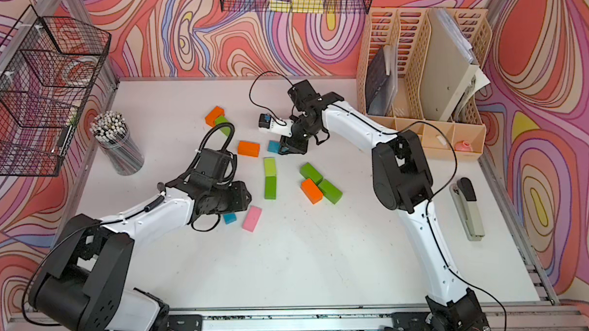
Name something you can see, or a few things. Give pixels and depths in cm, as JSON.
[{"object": "green block", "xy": [270, 184], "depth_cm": 97.3}, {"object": "dark tablet in organizer", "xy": [381, 92], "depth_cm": 106.3}, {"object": "pink block", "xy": [253, 214], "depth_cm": 92.1}, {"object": "grey stapler", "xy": [463, 192], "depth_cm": 91.3}, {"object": "white folder in organizer", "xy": [451, 74], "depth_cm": 88.3}, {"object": "green block", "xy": [332, 193], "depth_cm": 94.0}]
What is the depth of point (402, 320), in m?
0.76
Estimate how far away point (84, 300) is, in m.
0.43
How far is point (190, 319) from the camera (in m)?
0.76
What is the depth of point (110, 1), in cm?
103.1
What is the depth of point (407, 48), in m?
1.13
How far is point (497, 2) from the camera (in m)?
1.02
